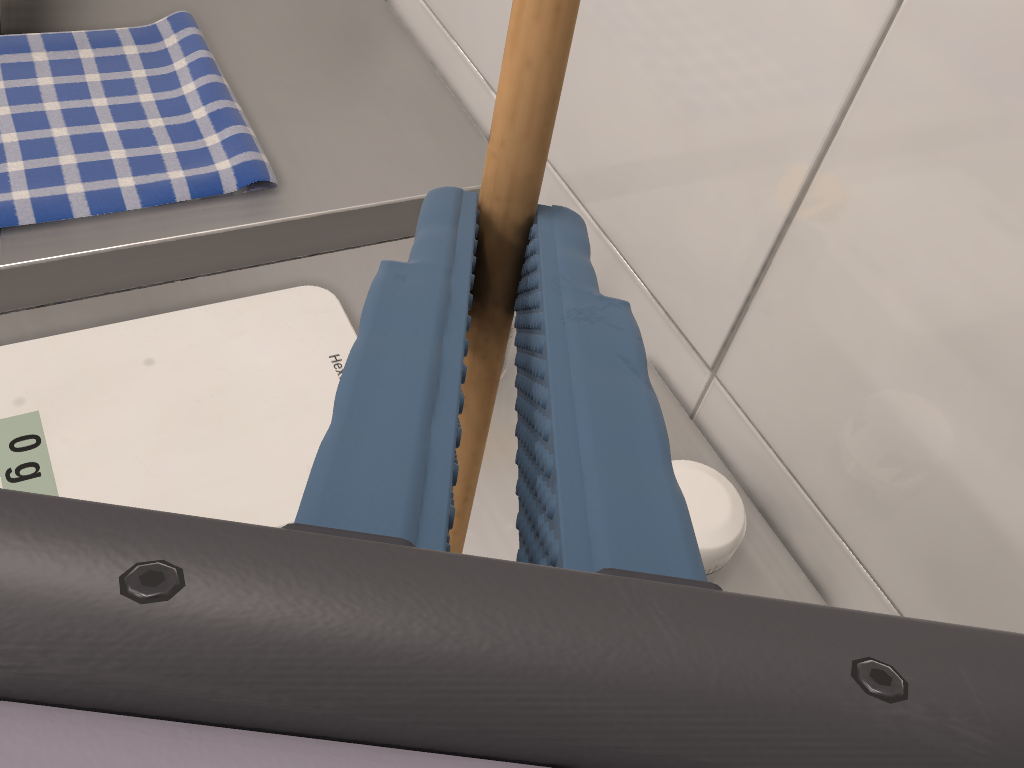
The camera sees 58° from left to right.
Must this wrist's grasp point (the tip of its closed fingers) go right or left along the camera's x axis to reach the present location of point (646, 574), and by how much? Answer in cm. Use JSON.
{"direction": "right", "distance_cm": 1.7}

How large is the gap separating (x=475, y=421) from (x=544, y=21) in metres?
0.09

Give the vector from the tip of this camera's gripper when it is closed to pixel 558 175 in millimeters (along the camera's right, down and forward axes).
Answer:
(38, -126, 492)

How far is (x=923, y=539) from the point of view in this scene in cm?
46.4

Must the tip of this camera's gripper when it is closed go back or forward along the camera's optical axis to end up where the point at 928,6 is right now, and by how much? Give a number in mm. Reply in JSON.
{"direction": "forward", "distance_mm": 185}

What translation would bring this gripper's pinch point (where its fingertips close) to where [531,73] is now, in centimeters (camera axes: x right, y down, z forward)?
(0.7, -2.9, -2.9)

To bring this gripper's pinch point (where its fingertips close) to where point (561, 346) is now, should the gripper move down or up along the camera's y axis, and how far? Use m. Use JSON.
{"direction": "down", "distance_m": 0.024}

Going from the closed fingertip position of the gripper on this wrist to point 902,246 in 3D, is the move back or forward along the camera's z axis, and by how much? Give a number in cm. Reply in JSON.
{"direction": "forward", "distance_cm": 22.7}

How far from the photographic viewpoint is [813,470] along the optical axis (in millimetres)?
524

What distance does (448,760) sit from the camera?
0.06 metres

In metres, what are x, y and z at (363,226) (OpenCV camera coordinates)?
(-0.113, -0.120, 0.709)

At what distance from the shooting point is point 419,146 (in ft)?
2.48

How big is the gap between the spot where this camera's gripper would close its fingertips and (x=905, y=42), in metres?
0.29

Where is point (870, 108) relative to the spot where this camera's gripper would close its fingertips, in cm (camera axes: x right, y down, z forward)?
(16.8, -9.7, 22.4)

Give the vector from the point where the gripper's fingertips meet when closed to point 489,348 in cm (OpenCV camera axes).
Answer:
(-0.2, 2.2, 0.1)

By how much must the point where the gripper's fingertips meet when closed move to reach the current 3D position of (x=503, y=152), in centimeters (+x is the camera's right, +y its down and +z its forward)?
(0.1, -1.6, -2.1)

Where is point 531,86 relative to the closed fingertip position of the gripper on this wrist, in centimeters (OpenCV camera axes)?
(0.7, -2.7, -2.8)

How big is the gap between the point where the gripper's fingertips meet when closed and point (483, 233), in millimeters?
12
